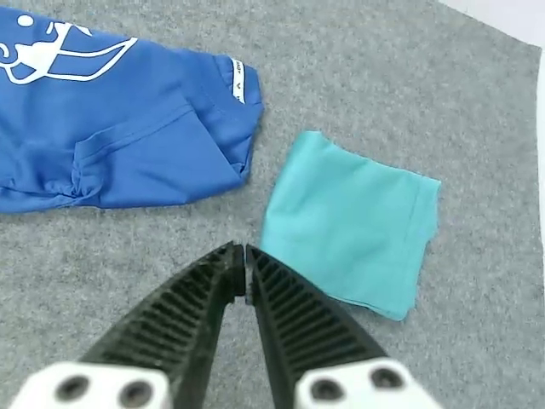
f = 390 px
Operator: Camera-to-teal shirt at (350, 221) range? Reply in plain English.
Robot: Estimated at 14.6 inches.
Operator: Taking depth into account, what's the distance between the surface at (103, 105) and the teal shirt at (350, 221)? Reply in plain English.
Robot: 9.4 inches
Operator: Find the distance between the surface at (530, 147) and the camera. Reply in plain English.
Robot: Roughly 20.4 inches.
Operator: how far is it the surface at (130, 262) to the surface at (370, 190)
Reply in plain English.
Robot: roughly 9.1 inches
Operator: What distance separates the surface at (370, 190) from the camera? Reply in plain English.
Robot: Roughly 15.2 inches from the viewpoint.
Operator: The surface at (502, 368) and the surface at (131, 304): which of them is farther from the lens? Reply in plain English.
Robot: My answer is the surface at (502, 368).
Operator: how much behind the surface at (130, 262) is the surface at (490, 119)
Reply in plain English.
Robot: Around 7.5 inches, I think.
